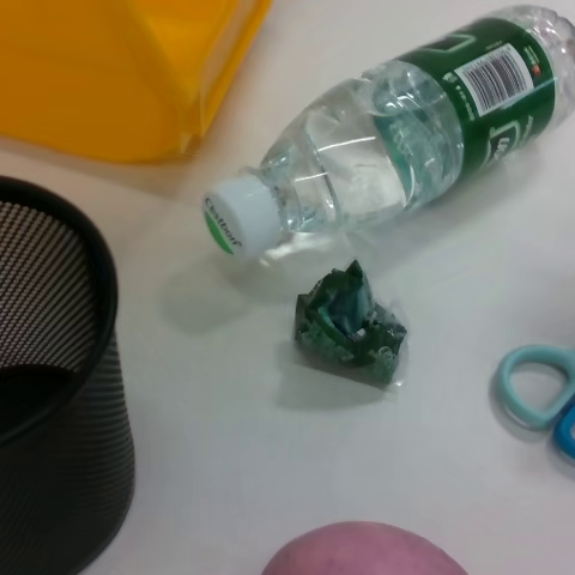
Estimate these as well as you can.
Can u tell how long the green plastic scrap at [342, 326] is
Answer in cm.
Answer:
4.4 cm.
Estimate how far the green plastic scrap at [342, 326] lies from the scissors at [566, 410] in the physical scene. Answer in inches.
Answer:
3.3 in.
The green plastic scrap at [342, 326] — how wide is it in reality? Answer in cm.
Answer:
2.9 cm.
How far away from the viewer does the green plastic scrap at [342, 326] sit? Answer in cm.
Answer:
25.9 cm.
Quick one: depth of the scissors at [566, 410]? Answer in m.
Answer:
0.259 m.
